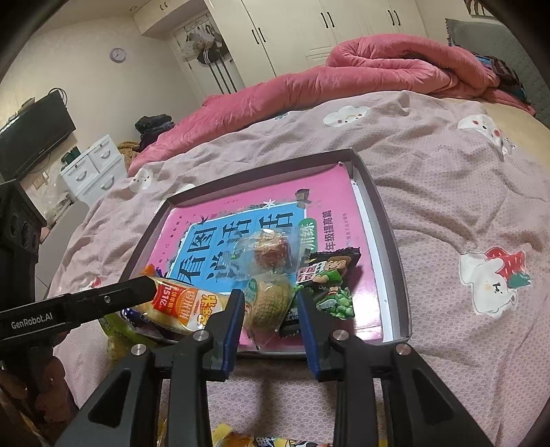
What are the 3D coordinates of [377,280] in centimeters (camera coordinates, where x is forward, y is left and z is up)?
(14.9, -8.2, -3.1)

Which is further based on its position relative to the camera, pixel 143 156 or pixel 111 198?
pixel 143 156

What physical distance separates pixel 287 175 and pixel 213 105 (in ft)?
2.599

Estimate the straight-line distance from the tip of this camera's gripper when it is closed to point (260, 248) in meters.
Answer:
0.055

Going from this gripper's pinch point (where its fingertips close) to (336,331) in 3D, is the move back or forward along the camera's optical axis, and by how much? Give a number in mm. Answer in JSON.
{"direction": "back", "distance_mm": 48}

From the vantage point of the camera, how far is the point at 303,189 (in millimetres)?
256

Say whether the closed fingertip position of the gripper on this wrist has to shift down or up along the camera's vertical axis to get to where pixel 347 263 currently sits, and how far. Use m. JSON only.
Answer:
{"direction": "up", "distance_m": 0.020}

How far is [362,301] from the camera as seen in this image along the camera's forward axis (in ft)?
0.467

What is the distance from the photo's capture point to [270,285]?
0.443 feet

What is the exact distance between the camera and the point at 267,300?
129 millimetres

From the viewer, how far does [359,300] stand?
0.472 ft

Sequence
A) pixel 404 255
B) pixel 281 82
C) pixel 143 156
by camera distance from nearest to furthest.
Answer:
1. pixel 404 255
2. pixel 281 82
3. pixel 143 156

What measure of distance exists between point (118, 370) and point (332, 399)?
0.402 feet

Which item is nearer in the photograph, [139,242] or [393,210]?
[393,210]

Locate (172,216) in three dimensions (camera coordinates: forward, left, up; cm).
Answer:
(32.6, 16.8, 4.1)

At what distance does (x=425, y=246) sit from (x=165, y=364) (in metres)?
0.201

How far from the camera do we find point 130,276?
240 mm

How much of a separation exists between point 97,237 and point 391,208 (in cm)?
60.3

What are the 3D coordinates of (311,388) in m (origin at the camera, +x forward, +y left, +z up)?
(0.115, -0.026, -0.099)

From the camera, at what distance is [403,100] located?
301mm

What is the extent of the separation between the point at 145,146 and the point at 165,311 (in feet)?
6.612

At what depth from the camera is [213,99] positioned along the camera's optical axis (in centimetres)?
120.2

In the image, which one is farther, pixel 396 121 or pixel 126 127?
pixel 126 127

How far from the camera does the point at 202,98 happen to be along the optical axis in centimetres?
272.4

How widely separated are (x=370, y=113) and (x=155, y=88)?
113.05 inches

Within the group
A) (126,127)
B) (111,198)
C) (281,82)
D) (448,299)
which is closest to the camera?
(448,299)

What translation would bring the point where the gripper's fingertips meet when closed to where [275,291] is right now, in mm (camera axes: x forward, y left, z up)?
(3, -1, 4)
